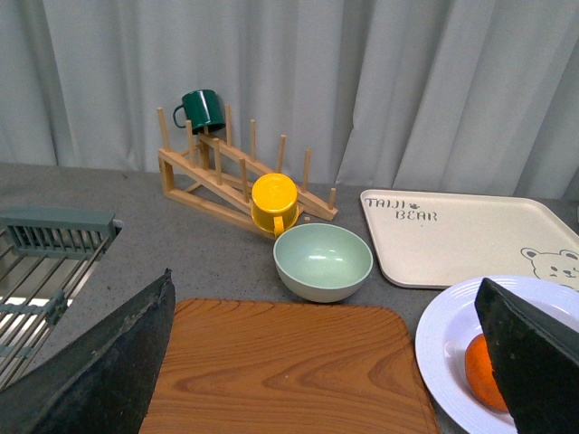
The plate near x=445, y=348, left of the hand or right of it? right
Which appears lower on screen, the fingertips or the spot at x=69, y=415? the spot at x=69, y=415
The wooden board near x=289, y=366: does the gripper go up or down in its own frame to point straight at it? down
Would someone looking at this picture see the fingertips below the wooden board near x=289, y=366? no
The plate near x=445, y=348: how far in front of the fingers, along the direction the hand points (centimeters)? 21
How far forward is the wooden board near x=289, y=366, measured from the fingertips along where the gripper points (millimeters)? 189
